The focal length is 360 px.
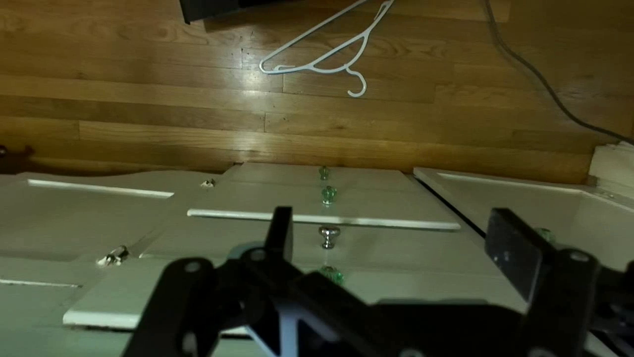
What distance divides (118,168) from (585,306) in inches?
47.53

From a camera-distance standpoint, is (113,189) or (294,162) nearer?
(113,189)

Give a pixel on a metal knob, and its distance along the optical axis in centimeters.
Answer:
(329, 237), 49.0 centimeters

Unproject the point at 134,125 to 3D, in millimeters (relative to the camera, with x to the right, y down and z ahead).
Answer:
(-540, -160, 1064)

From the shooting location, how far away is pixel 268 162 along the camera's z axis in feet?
3.584

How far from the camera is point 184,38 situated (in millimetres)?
1013

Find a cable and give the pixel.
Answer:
(539, 75)

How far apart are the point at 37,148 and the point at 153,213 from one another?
0.732 m

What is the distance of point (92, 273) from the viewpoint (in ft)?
1.333

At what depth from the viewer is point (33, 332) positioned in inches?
12.11

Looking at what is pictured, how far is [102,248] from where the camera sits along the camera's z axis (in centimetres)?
47.4

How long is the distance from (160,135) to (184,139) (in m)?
0.070

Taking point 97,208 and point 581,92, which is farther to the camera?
point 581,92

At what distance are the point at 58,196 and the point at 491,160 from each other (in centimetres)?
108.8

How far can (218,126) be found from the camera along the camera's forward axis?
3.508ft

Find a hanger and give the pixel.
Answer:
(337,69)

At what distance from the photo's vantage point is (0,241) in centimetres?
46.7

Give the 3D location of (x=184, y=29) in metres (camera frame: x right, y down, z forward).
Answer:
(-0.375, -0.418, 1.006)

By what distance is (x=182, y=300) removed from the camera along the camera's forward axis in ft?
0.307
